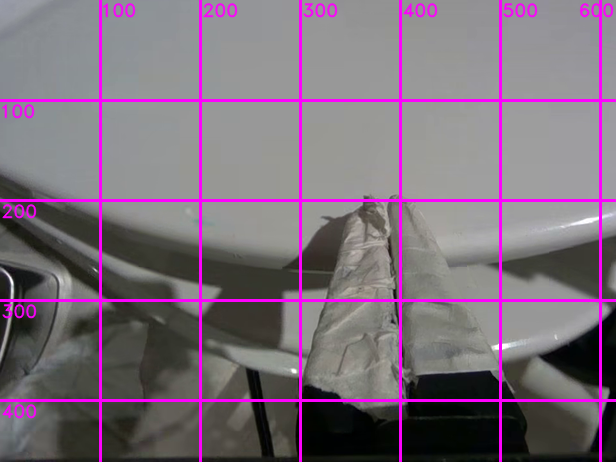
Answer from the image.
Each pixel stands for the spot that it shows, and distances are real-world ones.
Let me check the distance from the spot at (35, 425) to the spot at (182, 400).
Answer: 0.223 m
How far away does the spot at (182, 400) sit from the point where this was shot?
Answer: 0.780 m
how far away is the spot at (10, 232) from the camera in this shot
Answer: 0.743 m
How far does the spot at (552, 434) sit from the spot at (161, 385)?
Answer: 0.646 m
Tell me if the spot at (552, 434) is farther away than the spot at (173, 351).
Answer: no
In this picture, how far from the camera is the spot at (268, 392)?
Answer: 0.817 m
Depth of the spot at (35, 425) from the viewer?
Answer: 0.707 m
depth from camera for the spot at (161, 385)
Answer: 0.776 m
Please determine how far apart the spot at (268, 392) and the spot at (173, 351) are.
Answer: 0.195 m
